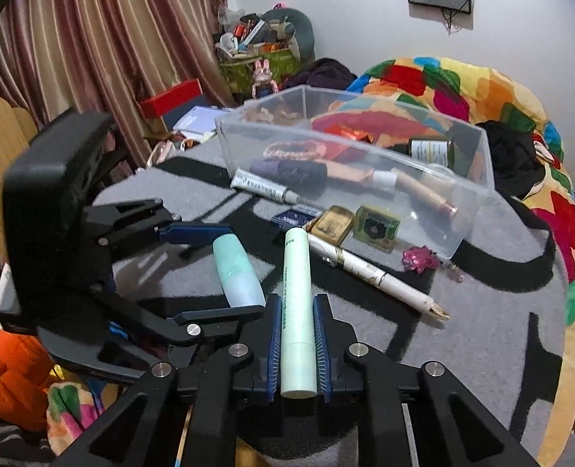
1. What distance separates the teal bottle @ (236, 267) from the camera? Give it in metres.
0.168
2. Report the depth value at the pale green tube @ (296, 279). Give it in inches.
4.9
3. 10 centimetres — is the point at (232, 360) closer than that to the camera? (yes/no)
yes
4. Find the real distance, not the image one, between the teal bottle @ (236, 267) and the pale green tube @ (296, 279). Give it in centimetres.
6.0
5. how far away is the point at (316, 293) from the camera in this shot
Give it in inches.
6.4
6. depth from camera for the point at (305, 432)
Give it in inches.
3.9
